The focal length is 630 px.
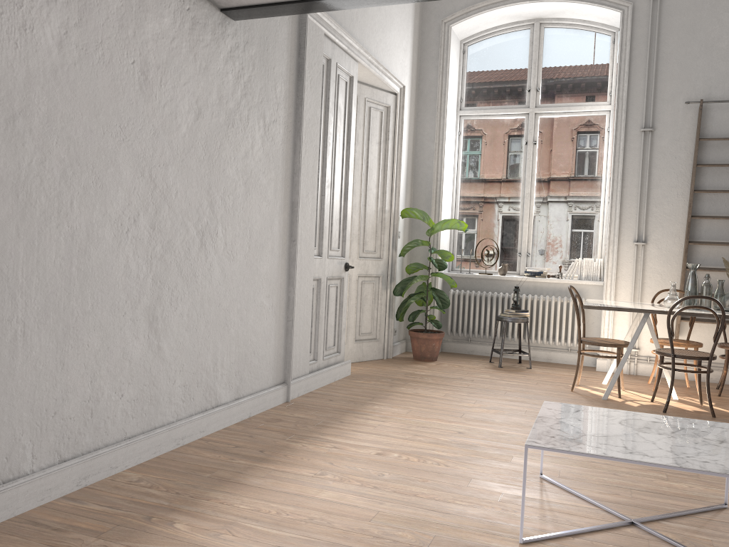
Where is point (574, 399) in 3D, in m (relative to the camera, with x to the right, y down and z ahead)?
(1.73, 0.99, 5.19)

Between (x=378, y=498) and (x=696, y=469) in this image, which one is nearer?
(x=696, y=469)

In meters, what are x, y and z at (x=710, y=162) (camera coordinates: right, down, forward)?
(3.44, -1.16, 6.26)

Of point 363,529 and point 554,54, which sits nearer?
point 363,529

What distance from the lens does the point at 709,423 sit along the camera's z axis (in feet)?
9.59

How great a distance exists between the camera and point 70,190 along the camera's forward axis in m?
2.69

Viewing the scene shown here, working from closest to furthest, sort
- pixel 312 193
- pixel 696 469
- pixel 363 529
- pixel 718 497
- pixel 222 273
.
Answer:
1. pixel 696 469
2. pixel 363 529
3. pixel 718 497
4. pixel 222 273
5. pixel 312 193

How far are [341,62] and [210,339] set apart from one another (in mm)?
2784

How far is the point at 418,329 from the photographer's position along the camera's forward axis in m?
7.01

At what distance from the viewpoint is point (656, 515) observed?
2777 mm

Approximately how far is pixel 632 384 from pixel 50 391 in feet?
16.7

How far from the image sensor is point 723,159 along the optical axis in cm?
623

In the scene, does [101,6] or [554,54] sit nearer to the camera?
[101,6]

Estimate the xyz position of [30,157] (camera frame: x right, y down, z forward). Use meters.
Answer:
(-1.32, -0.48, 2.49)

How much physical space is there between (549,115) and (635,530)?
18.3ft

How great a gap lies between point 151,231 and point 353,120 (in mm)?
2878

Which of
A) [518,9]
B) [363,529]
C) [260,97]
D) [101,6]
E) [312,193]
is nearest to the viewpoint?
[363,529]

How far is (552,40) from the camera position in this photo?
23.8 feet

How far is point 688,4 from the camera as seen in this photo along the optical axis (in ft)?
20.7

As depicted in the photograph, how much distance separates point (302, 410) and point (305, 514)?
5.75 ft

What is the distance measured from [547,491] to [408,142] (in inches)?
191

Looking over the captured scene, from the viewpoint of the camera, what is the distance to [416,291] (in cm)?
704

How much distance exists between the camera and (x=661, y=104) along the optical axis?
253 inches
